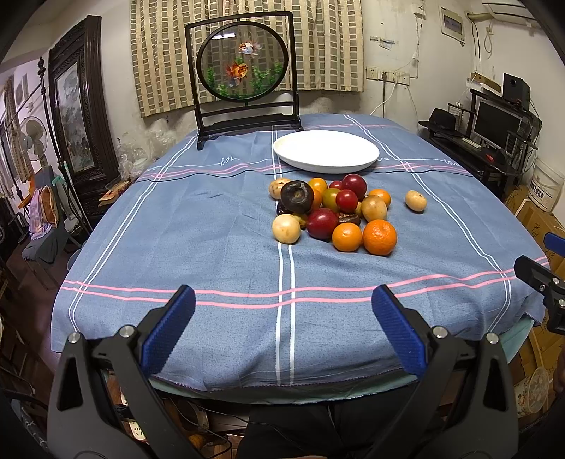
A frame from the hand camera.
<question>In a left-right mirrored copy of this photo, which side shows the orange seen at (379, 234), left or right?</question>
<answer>left</answer>
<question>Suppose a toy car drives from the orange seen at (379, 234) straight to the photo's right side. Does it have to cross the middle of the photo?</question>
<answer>no</answer>
